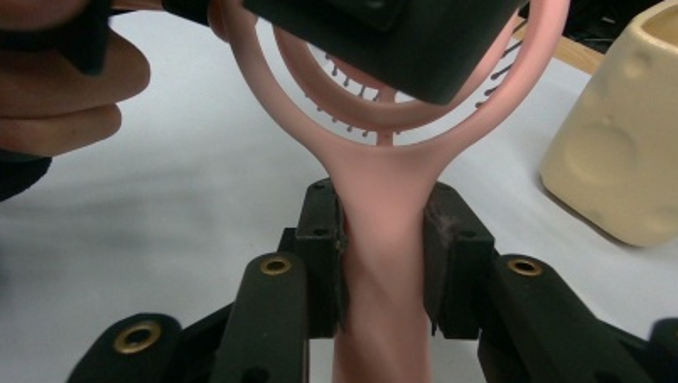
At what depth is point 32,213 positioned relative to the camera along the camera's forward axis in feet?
0.739

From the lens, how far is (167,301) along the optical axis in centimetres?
19.3

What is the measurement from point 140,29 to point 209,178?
0.768 ft

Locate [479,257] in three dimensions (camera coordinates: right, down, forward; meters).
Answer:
(0.028, 0.013, 0.072)

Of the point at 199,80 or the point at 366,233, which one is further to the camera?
the point at 199,80

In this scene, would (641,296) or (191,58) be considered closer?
(641,296)

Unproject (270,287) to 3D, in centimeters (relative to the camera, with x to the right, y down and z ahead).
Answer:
(-1.2, 1.7, 6.4)

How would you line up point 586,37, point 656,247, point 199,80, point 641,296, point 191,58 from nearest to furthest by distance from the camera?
point 641,296 < point 656,247 < point 199,80 < point 191,58 < point 586,37

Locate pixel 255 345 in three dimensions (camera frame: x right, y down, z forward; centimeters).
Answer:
(-1.1, 2.1, 5.0)

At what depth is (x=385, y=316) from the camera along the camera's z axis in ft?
0.286

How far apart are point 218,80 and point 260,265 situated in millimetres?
288

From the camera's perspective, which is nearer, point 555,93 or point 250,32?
point 250,32

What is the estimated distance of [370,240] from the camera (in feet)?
0.280

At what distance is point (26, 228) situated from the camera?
21.8 cm

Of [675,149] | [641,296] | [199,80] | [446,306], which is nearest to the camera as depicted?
[446,306]

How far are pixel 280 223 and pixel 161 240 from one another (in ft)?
0.231

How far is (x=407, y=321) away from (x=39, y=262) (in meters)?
0.218

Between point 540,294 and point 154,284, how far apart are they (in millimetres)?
194

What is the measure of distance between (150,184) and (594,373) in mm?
254

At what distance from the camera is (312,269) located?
75 millimetres

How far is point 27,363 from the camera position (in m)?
0.171

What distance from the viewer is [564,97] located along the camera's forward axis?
1.069ft

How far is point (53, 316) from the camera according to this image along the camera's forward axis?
0.185 meters
